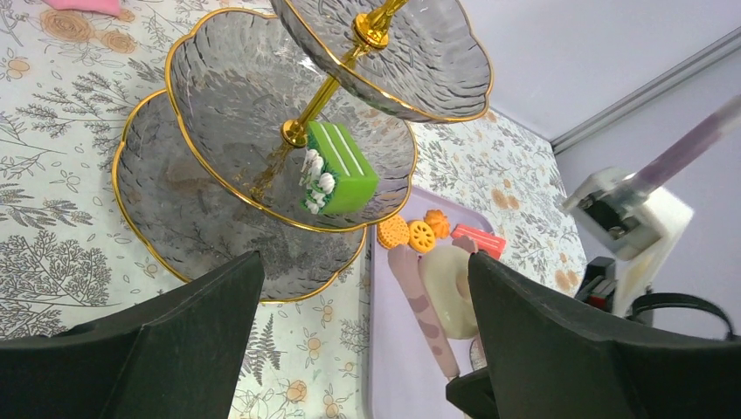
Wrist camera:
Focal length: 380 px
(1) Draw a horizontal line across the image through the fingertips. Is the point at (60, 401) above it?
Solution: No.
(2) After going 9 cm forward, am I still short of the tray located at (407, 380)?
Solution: No
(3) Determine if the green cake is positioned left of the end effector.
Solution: Yes
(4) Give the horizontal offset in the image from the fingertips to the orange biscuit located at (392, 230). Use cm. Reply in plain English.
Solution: Around 2.7 cm to the right.
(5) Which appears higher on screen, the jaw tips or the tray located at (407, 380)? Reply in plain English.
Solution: The jaw tips are higher in the photo.
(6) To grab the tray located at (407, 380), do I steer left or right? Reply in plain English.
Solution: Right for the tray located at (407, 380).
